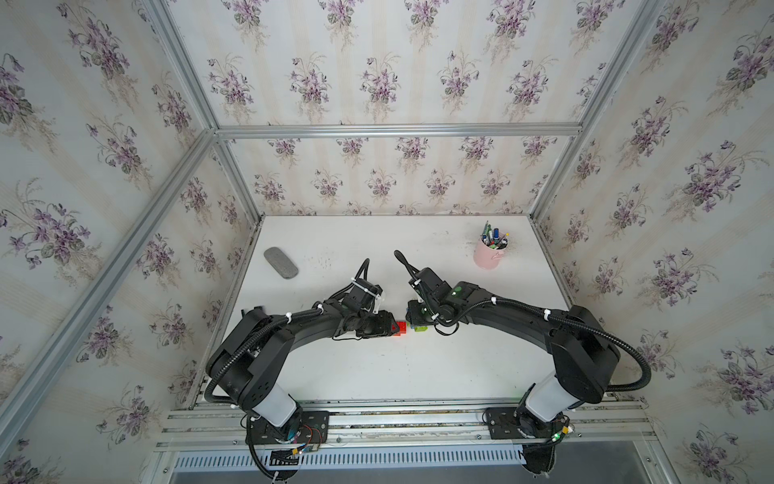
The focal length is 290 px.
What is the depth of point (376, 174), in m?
1.12
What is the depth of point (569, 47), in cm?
81.5
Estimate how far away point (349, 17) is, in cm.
76.8
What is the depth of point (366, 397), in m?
0.79
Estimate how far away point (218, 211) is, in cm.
100.7
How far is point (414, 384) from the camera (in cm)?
81.1
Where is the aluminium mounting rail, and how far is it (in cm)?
(354, 423), 75.7 cm
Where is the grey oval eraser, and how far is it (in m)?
(279, 260), 1.040 m
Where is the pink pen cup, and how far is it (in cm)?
(489, 249), 97.9 cm
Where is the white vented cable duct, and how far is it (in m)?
(429, 456), 0.707 m
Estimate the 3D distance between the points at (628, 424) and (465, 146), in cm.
92.7
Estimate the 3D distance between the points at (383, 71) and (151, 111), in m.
0.61
